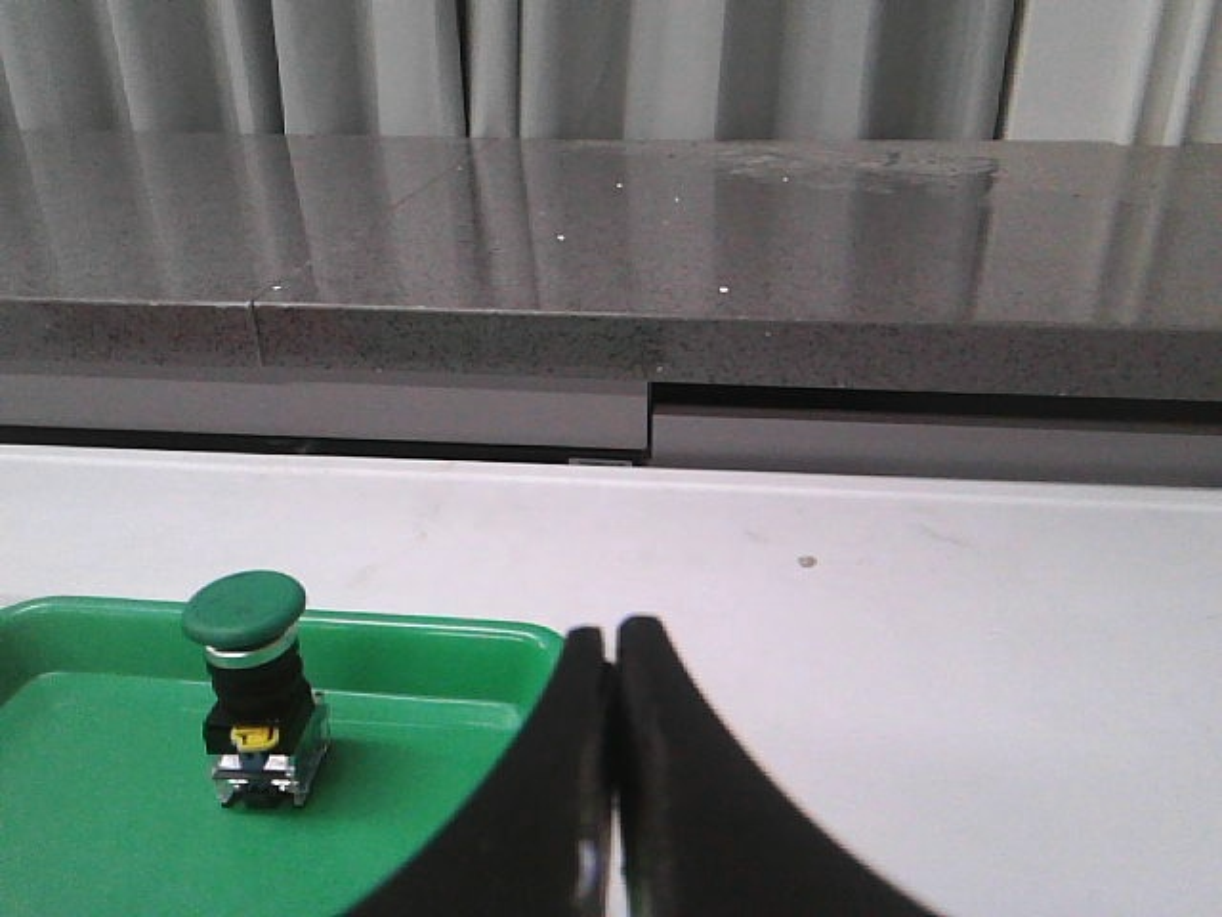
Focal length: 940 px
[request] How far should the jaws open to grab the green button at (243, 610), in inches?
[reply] That'd be about 1.4 in.
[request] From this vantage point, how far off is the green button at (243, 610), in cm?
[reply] Somewhere near 30.6 cm.
